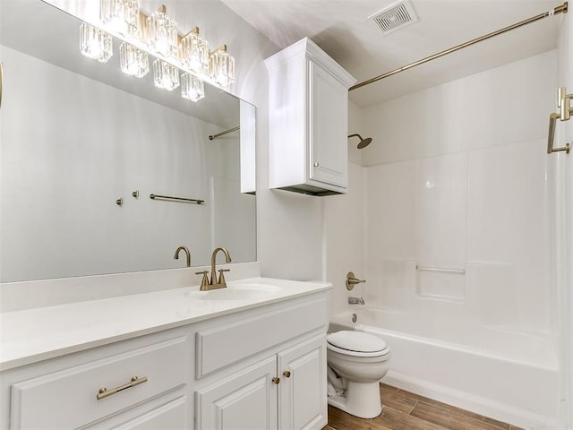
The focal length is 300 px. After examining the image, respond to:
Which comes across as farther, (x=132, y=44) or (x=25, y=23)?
(x=132, y=44)

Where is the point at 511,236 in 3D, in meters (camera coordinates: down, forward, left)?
(0.17, 2.38, -1.78)

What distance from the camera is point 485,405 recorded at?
1864 mm

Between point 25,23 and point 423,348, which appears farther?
point 423,348

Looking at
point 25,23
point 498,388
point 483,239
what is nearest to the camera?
point 25,23

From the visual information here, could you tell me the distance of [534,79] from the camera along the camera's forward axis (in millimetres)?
2316

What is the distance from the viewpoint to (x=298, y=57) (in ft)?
6.06

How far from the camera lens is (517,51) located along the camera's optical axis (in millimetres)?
2264

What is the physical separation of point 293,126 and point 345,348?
1417 millimetres

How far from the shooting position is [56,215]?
1131 millimetres

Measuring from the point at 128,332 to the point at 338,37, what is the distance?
2.16 m

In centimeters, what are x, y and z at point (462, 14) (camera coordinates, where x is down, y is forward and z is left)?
(-125, 189, -110)

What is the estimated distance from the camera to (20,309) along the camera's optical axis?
1.02 m

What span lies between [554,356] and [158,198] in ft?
8.16

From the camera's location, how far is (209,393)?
102 centimetres

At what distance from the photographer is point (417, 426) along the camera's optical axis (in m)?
1.76

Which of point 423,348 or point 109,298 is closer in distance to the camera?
point 109,298

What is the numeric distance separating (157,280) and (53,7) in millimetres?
1172

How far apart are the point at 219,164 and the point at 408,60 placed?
1.78 metres

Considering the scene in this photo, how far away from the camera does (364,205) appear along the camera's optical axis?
3215 millimetres

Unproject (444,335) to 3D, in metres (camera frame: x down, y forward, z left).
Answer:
(1.03, 2.59, -1.36)

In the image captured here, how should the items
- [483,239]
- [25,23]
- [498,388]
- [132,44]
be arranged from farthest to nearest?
[483,239]
[498,388]
[132,44]
[25,23]

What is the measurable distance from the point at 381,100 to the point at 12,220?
3.06 meters
